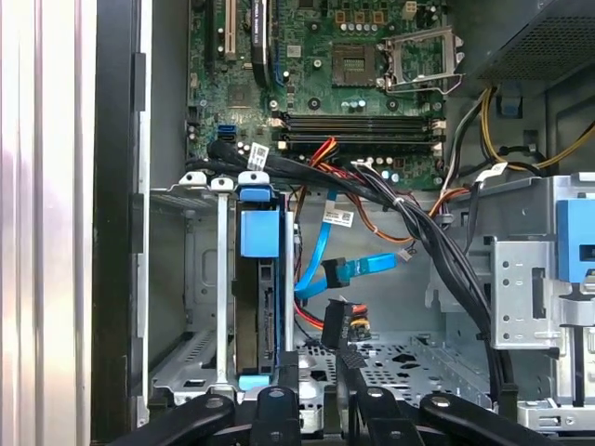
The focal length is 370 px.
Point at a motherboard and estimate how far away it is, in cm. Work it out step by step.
Location: (290, 74)
Endpoints: (187, 89), (442, 95)
Span in the image = √((442 - 187)² + (95 - 89)²) = 255 px
Physical span ≈ 24.2 cm
Depth = focal length · physical span / span in the image = 370 · 24.2 / 255 = 35.1 cm
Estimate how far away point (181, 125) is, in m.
0.329
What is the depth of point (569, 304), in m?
0.203
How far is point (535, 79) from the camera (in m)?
0.324
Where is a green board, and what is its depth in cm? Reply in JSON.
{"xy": [226, 95], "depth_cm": 34.9}
